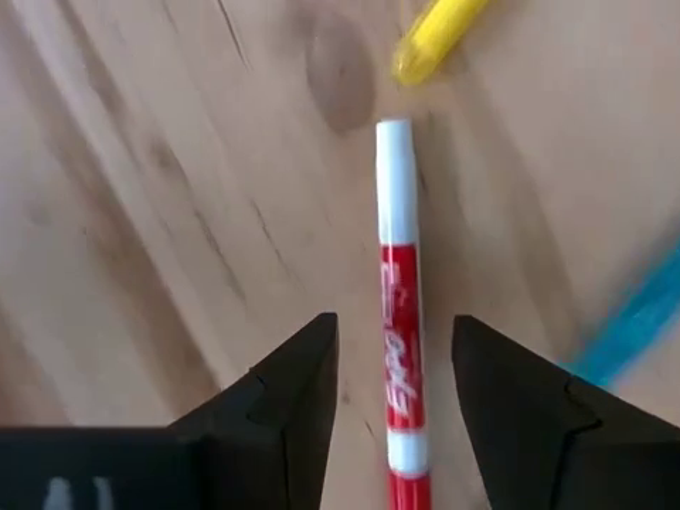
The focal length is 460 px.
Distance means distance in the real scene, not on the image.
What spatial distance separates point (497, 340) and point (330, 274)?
0.048 metres

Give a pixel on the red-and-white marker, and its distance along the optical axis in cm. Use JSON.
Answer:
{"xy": [400, 360], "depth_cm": 11.3}

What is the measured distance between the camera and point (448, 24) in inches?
4.13

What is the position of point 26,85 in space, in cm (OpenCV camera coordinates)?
(-7.9, -4.3, 11.9)

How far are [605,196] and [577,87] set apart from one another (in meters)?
0.029

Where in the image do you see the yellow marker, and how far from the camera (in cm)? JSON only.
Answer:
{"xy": [444, 40], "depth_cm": 10.6}

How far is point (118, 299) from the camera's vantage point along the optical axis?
12.6 centimetres

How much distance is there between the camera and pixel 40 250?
12.5cm

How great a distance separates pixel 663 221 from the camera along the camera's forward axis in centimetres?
11.5

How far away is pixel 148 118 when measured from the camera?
11.9 cm

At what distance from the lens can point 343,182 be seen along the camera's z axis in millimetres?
118

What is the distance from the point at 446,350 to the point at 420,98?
0.218ft

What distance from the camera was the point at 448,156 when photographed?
0.380 ft

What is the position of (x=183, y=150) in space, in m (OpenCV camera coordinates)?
(-0.040, -0.027, 0.119)

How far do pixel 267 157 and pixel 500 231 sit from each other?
6.3cm

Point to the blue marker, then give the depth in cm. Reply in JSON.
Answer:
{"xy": [677, 289], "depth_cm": 10.9}

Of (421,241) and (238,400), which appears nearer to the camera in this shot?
(238,400)

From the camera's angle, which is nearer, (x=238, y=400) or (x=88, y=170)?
(x=238, y=400)

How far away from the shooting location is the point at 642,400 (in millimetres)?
122
